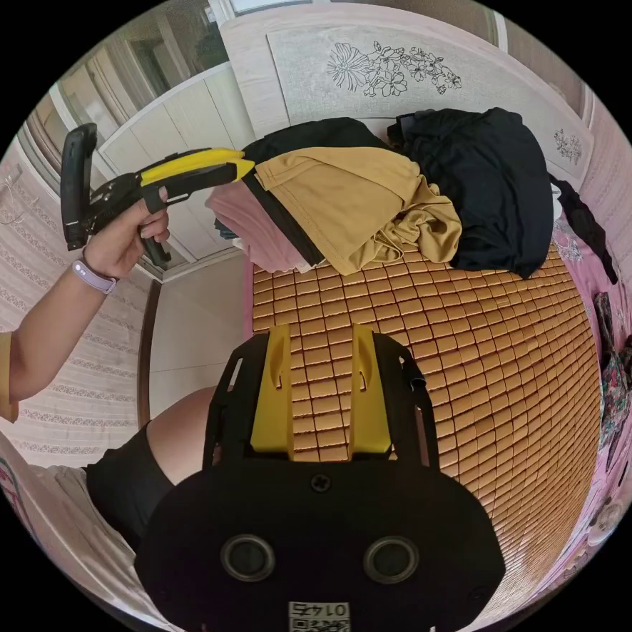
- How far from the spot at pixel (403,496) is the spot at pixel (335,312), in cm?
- approx 26.8 cm
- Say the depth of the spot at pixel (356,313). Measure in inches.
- Close to 11.6 in.
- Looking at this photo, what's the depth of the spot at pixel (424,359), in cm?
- Around 25.5 cm.
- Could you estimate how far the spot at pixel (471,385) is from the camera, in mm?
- It's about 230 mm away.
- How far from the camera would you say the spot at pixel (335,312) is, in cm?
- Roughly 29.9 cm.
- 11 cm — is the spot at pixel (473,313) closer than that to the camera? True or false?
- false
